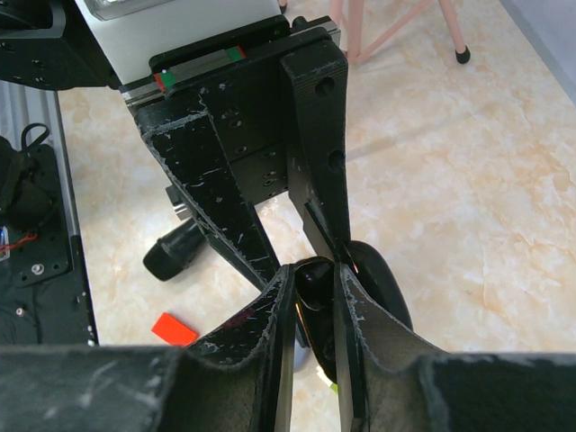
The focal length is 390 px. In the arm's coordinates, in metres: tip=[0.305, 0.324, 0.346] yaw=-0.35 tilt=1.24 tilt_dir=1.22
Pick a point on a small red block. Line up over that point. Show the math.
Small red block: at (174, 332)
Going straight down, the gripper lands at: (316, 272)
Offset right in the image ≈ -0.174 m
Offset up in the image ≈ 0.006 m, after correcting for the viewing angle (in raw pixels, the point is below the landing spot)
Image right, in the arm's axes = (cos(yaw), sin(yaw)) = (cos(-0.35), sin(-0.35)) = (0.939, -0.343)
Image up, in the arm's axes = (-sin(yaw), cos(yaw)) = (0.343, 0.939)
Move = offset right · image right + offset up · image up = -0.174 · (0.939, -0.343) + 0.006 · (0.343, 0.939) = (-0.161, 0.065) m
New position = tip + move = (0.305, 0.324) + (-0.161, 0.065) = (0.144, 0.389) m
Distance to move = √((-0.161)² + 0.065²) = 0.174 m
Already lined up (within 0.02 m)? 0.174 ≥ 0.02, so no
